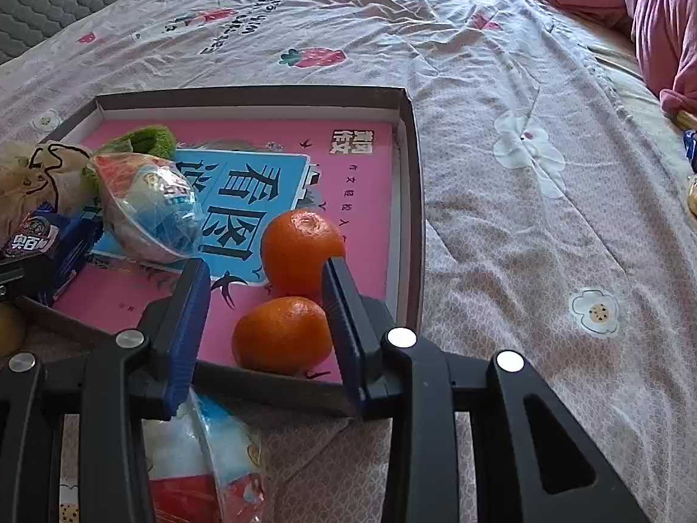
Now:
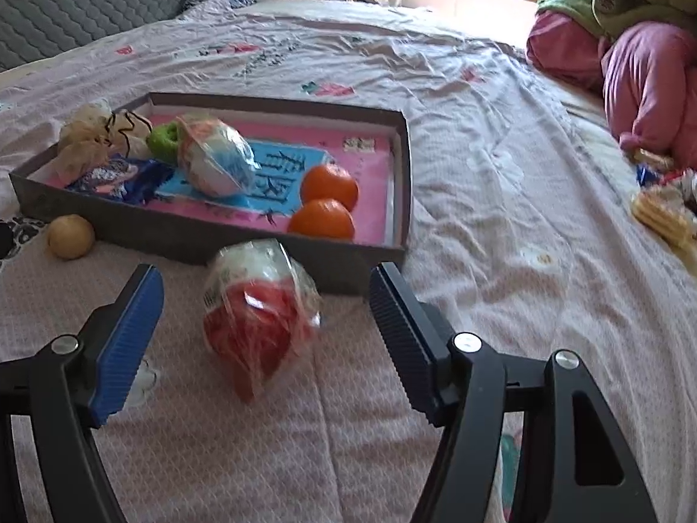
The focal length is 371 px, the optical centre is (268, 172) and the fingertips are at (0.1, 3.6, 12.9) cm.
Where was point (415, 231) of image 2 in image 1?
[428, 292]
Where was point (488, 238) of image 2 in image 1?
[529, 286]
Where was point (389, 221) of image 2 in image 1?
[392, 277]
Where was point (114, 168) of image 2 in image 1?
[35, 232]
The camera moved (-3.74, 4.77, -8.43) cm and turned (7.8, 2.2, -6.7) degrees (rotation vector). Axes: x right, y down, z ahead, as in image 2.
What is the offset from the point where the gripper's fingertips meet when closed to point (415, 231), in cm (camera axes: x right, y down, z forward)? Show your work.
Match in image 1: (428, 292)
Lens distortion: large, but it mostly cancels out here
With the camera's turn undone = (428, 292) rotated by (-7.8, -2.2, 6.7) degrees = (402, 367)
Shift in y = 367 − 231 = 136 px
Pixels from centre = 367 − 172 = 195 px
Depth = (focal length × move down − pixels from centre × move ahead) ÷ shift = (371 × 4.77 − 195 × (-8.43)) ÷ 136 = (1769.67 − (-1643.85)) ÷ 136 = 3413.52 ÷ 136 = 25.1 cm
Right of the camera ≈ 10.6 cm
Down from the camera ≈ 4.3 cm
Offset = (right, down, depth) − fingertips = (10.6, 4.3, 25.1) − (0.1, 3.6, 12.9) = (10.5, 0.7, 12.2) cm
Between the fingers? no
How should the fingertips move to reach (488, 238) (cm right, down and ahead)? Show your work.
Match in image 1: (529, 286)
Lens distortion: too large to triangulate
Depth ≈ 23.1 cm
Right of the camera ≈ 15.9 cm
Down from the camera ≈ 4.7 cm
Offset = (right, down, depth) − fingertips = (15.9, 4.7, 23.1) − (0.1, 3.6, 12.9) = (15.8, 1.1, 10.2) cm
Between the fingers? no
